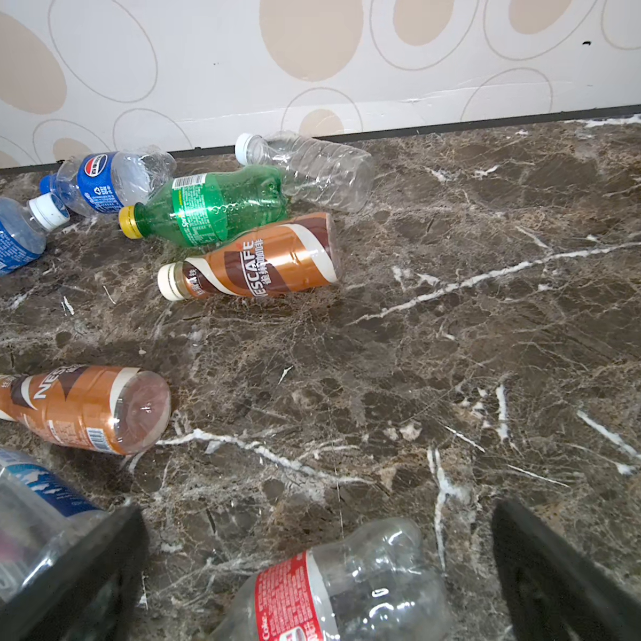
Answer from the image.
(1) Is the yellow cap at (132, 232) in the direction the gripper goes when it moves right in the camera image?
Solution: no
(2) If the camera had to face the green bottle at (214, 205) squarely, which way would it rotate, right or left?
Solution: left
